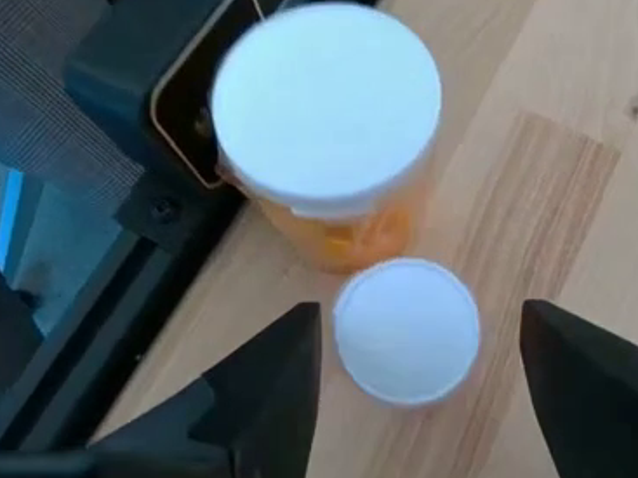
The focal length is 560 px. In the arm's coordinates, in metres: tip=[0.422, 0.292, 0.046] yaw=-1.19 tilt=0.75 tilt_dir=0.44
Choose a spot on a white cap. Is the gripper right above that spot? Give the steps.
White cap: pixel (407, 331)
Spot straight below the gripper: (433, 324)
Gap right in the image ≈ -0.006 m
Gap up in the image ≈ -0.003 m
Image right, in the arm's axes = (cos(yaw), sin(yaw)) = (cos(-1.19), sin(-1.19)) = (0.372, -0.928)
Image up, in the arm's axes = (-sin(yaw), cos(yaw)) = (0.928, 0.372)
Move = gap right × image right + gap up × image up = -0.006 × (0.372, -0.928) + (-0.003) × (0.928, 0.372) = (-0.005, 0.004) m
New position = tip + move = (0.422, 0.292) + (-0.005, 0.004) = (0.417, 0.296) m
Length of the move = √((-0.005)² + 0.004²) = 0.006 m
Lined up (within 0.02 m)? 0.006 < 0.02, so yes
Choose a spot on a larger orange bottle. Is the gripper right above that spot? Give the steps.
Larger orange bottle: pixel (332, 113)
Spot straight below the gripper: (433, 324)
Gap right in the image ≈ -0.019 m
Gap up in the image ≈ 0.039 m
Image right, in the arm's axes = (cos(yaw), sin(yaw)) = (cos(-1.19), sin(-1.19)) = (0.372, -0.928)
Image up, in the arm's axes = (-sin(yaw), cos(yaw)) = (0.928, 0.372)
Move = gap right × image right + gap up × image up = -0.019 × (0.372, -0.928) + 0.039 × (0.928, 0.372) = (0.029, 0.032) m
New position = tip + move = (0.422, 0.292) + (0.029, 0.032) = (0.451, 0.324) m
Length of the move = √(0.029² + 0.032²) = 0.043 m
Lined up (within 0.02 m)? 0.043 ≥ 0.02, so no
